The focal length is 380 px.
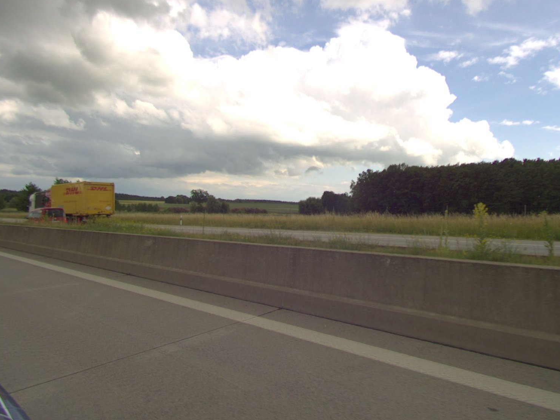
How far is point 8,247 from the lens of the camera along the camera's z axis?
51.0 ft

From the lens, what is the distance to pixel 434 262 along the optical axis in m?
4.24

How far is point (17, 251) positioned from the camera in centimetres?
1463

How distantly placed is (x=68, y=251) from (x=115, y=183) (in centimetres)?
2111

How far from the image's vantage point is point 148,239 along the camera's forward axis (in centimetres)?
847

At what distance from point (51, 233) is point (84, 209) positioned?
20281 mm

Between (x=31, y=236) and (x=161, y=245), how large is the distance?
8591 mm

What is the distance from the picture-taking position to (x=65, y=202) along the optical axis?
111 ft

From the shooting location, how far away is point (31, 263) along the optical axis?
11.0m

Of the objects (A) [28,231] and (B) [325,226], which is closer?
(A) [28,231]

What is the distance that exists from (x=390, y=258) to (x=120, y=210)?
30.7 meters

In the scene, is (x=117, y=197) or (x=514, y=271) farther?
(x=117, y=197)

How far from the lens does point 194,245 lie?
730cm

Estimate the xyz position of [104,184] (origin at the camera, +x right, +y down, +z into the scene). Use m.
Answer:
(-13.91, -2.01, 30.46)

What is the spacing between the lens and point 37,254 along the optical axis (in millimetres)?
13115

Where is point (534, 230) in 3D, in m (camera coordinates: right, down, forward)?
(15.31, 1.18, 22.10)

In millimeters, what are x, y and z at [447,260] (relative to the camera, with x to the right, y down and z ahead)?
(1871, 551, 4146)

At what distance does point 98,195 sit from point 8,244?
1516 cm

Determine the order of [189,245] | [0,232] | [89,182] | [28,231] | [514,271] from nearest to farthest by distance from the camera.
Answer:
[514,271] → [189,245] → [28,231] → [0,232] → [89,182]

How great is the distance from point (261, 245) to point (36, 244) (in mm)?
10955

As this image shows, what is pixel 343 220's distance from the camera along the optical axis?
104 ft

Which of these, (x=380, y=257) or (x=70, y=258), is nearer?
(x=380, y=257)

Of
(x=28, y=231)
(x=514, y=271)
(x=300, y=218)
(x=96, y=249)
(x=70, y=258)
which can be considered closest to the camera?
(x=514, y=271)
